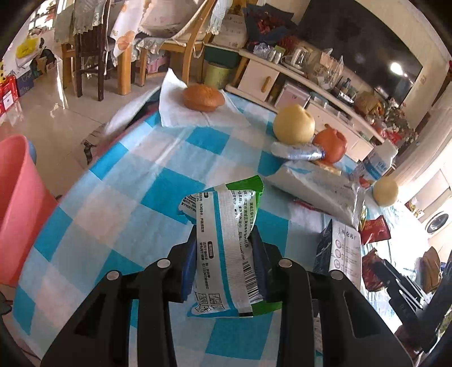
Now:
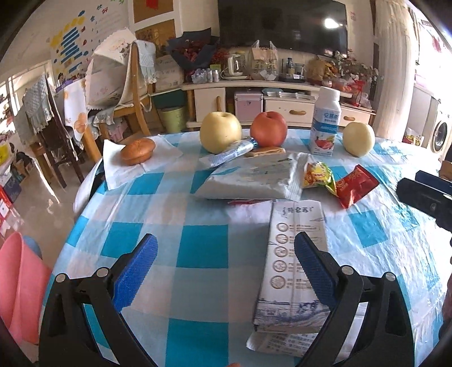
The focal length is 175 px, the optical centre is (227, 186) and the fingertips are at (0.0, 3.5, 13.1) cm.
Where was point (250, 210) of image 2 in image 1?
[305, 214]
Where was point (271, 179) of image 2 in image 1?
[341, 201]
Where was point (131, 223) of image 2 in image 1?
[189, 178]
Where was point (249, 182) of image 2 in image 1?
[325, 195]
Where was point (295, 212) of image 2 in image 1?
[346, 235]
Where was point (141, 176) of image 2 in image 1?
[204, 127]
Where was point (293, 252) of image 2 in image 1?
[342, 267]
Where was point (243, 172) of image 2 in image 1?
[317, 181]
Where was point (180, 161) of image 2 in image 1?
[247, 131]
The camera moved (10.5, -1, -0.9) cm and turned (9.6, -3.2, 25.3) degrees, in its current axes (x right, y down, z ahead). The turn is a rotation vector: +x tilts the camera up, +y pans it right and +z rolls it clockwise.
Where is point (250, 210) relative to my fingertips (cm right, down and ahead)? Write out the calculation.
In image 1: (305, 214)
Lens distortion: too large to triangulate
Depth ≈ 21.8 cm
Right of the camera = (x - centre x) * depth / focal length = (250 - 227) * 21.8 / 175 = 2.9 cm
Down from the camera = (y - centre y) * depth / focal length = (210 - 186) * 21.8 / 175 = 3.0 cm
Offset = (right, down, depth) - fingertips = (2.9, 3.0, 21.8) - (0.0, 3.5, 13.1) = (2.9, -0.5, 8.7) cm
Between the fingers? no
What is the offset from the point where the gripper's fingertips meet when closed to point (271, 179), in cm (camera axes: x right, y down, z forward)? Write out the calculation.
In image 1: (341, 201)
Lens distortion: too large to triangulate
Depth ≈ 18.2 cm
Right of the camera = (x - centre x) * depth / focal length = (271 - 227) * 18.2 / 175 = 4.6 cm
Down from the camera = (y - centre y) * depth / focal length = (179 - 186) * 18.2 / 175 = -0.7 cm
Offset = (right, down, depth) - fingertips = (4.6, -0.7, 18.2) - (0.0, 3.5, 13.1) = (4.6, -4.2, 5.1) cm
Between the fingers? no
